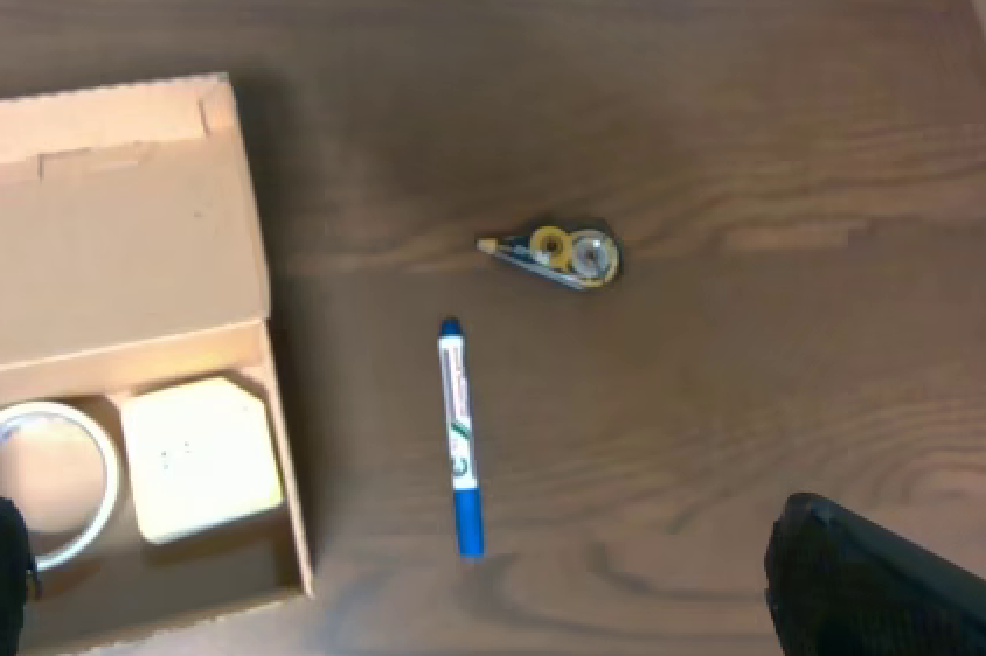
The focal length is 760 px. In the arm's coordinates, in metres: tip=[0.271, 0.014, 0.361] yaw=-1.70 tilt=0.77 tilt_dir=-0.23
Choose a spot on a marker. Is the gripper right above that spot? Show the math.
Marker: pixel (454, 363)
Going straight down, the gripper lands at: (330, 544)
Gap right in the picture ≈ 0.073 m
Gap up in the picture ≈ 0.107 m
Picture right, in the arm's axes = (cos(yaw), sin(yaw)) = (cos(-1.70), sin(-1.70)) = (-0.129, -0.992)
Picture up, in the arm's axes = (-sin(yaw), cos(yaw)) = (0.992, -0.129)
Move = gap right × picture right + gap up × picture up = 0.073 × (-0.129, -0.992) + 0.107 × (0.992, -0.129) = (0.097, -0.086) m
New position = tip + move = (0.271, 0.014) + (0.097, -0.086) = (0.368, -0.072) m
Distance to move = √(0.097² + (-0.086)²) = 0.130 m
Lined up (within 0.02 m)? 0.130 ≥ 0.02, so no
